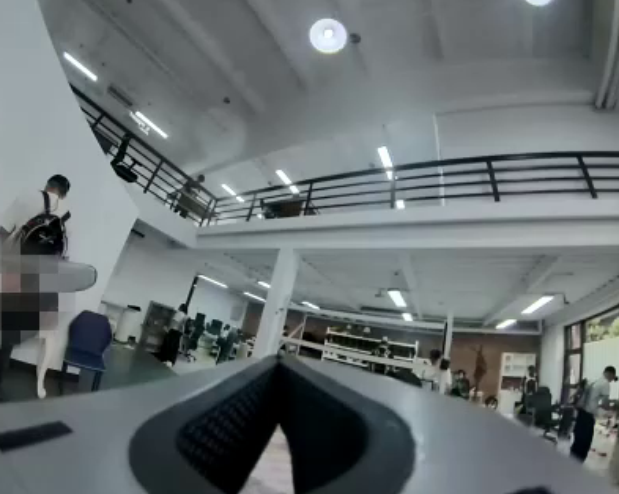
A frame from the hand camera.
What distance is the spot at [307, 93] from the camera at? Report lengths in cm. ~496.7 centimeters
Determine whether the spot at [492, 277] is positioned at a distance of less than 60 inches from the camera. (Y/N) N
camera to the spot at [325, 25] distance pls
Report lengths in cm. ~259.5 centimeters
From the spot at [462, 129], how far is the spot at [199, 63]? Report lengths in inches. ~225.5 inches
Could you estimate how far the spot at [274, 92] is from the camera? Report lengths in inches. ~198.0 inches
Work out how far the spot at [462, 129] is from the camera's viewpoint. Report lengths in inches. ~124.7 inches
